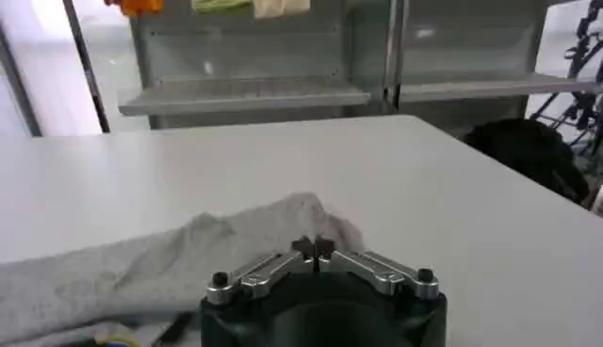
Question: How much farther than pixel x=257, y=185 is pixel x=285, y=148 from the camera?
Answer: roughly 12 cm

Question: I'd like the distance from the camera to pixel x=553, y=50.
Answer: roughly 161 cm

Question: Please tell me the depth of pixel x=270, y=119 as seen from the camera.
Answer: roughly 152 cm

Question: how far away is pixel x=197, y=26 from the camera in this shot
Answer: roughly 134 cm

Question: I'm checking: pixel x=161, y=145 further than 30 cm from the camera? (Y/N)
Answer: Y

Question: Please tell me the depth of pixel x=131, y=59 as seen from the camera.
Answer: roughly 151 cm

